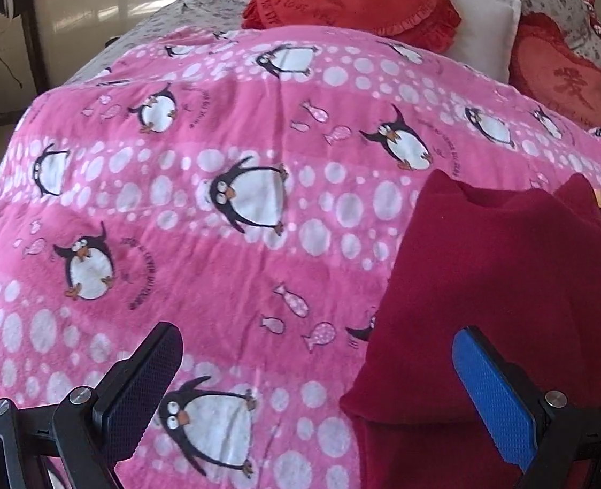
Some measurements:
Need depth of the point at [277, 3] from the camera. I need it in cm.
51.3 cm.
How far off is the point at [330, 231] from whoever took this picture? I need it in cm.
20.3 cm.
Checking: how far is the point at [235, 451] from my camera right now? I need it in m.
0.140 m.
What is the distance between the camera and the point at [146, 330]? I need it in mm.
162 mm.
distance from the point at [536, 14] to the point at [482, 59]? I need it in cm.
31.8 cm.
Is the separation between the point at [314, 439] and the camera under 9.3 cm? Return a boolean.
False
